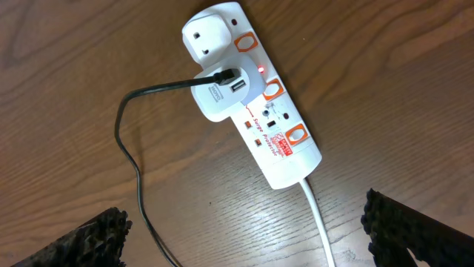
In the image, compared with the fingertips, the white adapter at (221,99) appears higher.
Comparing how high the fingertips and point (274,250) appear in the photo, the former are higher.
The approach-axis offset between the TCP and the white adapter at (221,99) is 14.6 cm.
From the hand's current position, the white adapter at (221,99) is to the left.
